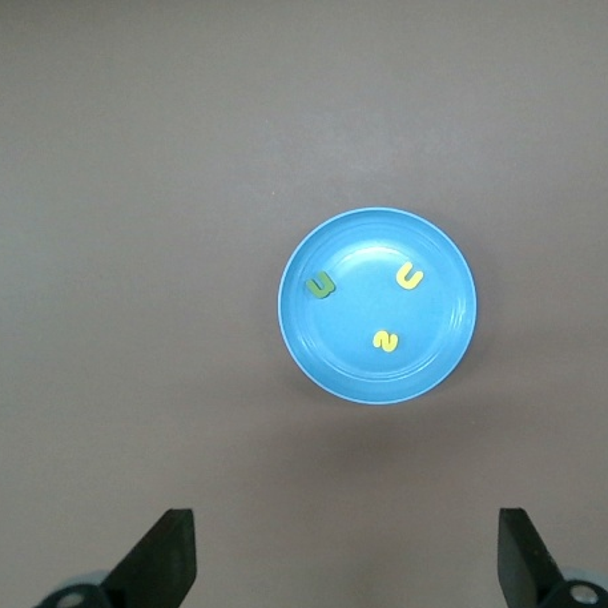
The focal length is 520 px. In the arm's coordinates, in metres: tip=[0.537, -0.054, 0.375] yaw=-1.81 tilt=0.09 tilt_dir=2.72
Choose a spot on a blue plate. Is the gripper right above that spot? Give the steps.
Blue plate: at (378, 333)
Spot straight below the gripper: (376, 321)
Error right in the image ~ 0.002 m
Error up in the image ~ -0.012 m
Image right, in the arm's axes = (cos(yaw), sin(yaw)) = (cos(-1.81), sin(-1.81)) = (-0.237, -0.972)
Image up, in the arm's axes = (-sin(yaw), cos(yaw)) = (0.972, -0.237)
Move = error right * image right + error up * image up = 0.002 * (-0.237, -0.972) + (-0.012) * (0.972, -0.237) = (-0.012, 0.001) m
Goal = tip + move = (0.537, -0.054) + (-0.012, 0.001) = (0.525, -0.053) m
Distance to move = sqrt((-0.012)**2 + 0.001**2) = 0.012 m
Lined up (within 0.02 m)? 0.012 < 0.02, so yes
